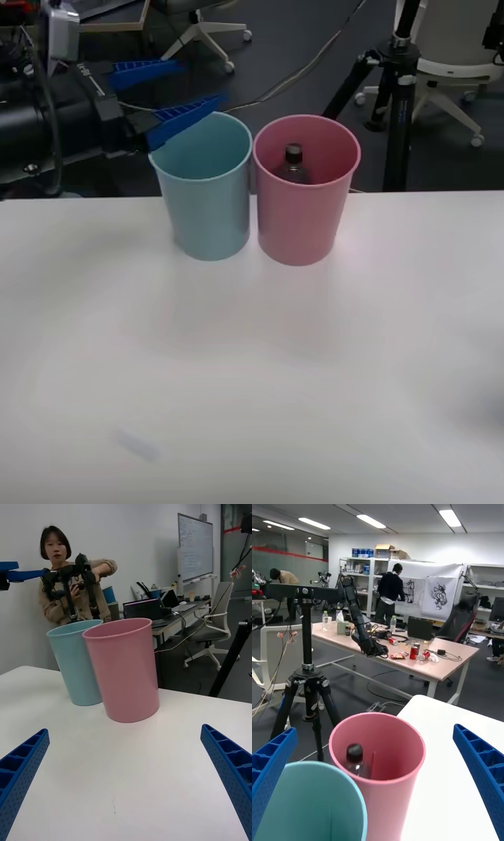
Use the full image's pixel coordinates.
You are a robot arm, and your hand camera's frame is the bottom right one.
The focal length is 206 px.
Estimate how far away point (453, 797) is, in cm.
50.3
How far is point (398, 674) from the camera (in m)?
3.229
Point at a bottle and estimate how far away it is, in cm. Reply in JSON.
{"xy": [354, 759], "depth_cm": 37.8}
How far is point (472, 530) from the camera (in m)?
5.617
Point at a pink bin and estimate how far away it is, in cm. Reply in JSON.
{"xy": [391, 788], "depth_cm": 28.7}
